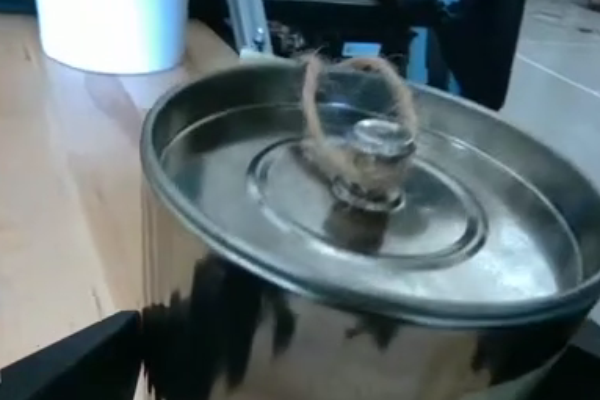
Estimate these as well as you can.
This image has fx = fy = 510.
The distance separating the silver lidded candle stick holder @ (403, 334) from the fingertips is 4.9 cm.
Relative to where the gripper currently aims, the white pot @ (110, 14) lies 11.4 cm to the left and 8.2 cm up.
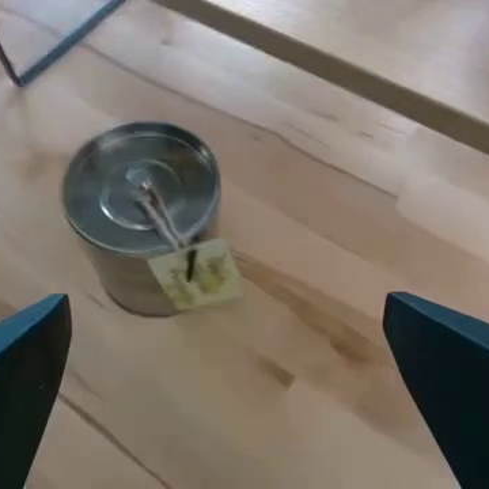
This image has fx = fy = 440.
The distance separating the tagged tin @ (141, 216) from the fingertips is 10.5 cm.
